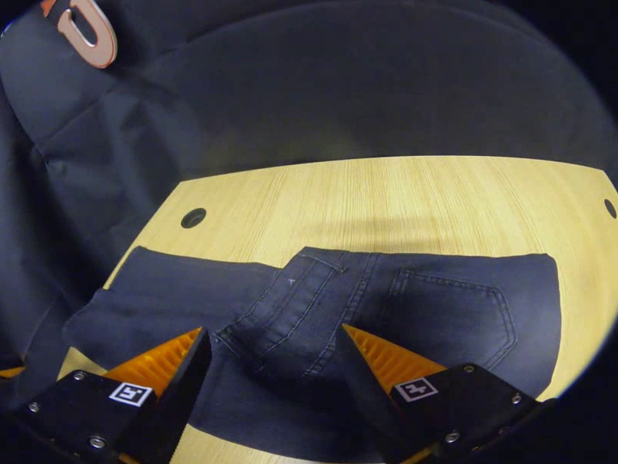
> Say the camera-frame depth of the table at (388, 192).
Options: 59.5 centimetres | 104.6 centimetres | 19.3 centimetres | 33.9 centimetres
33.9 centimetres
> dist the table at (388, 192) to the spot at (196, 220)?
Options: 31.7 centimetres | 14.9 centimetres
31.7 centimetres
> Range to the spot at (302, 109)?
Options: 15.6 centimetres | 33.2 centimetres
33.2 centimetres
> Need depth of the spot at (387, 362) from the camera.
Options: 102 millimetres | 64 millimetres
102 millimetres
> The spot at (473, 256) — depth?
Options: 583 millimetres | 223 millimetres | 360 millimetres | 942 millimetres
223 millimetres
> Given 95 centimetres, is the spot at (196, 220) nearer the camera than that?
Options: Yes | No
Yes
